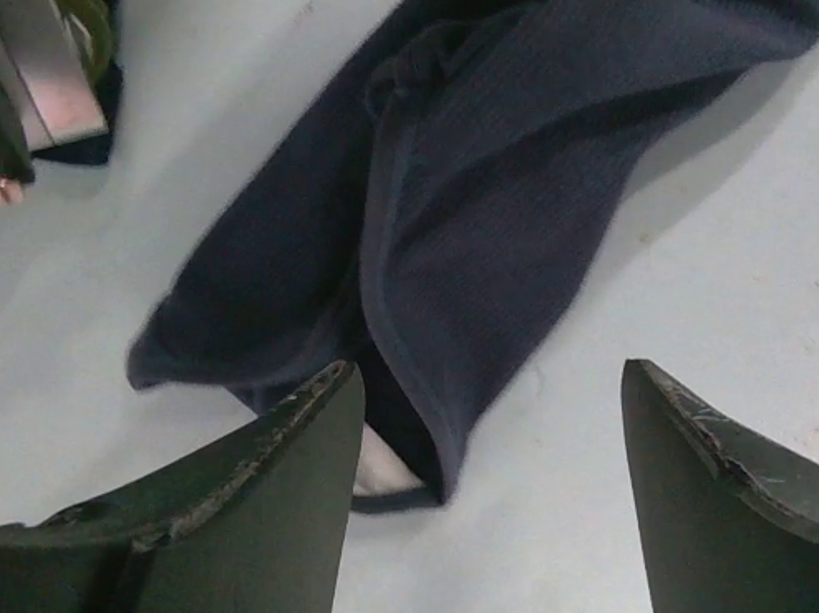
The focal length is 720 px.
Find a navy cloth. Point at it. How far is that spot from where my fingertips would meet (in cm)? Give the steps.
Where the fingertips would meet: at (489, 379), depth ≈ 14.9 cm
Navy cloth: at (397, 252), depth ≈ 17.9 cm
Forward = object depth - fingertip depth = 17.9 - 14.9 = 3.0 cm
Right of the fingertips ≈ -2.4 cm
Down from the fingertips ≈ -2.8 cm
Total distance = sqrt(forward^2 + right^2 + down^2) = sqrt(3.0^2 + (-2.4)^2 + (-2.8)^2) = 4.8 cm
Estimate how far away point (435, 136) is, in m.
0.159
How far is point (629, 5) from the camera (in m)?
0.159
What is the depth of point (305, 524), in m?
0.105
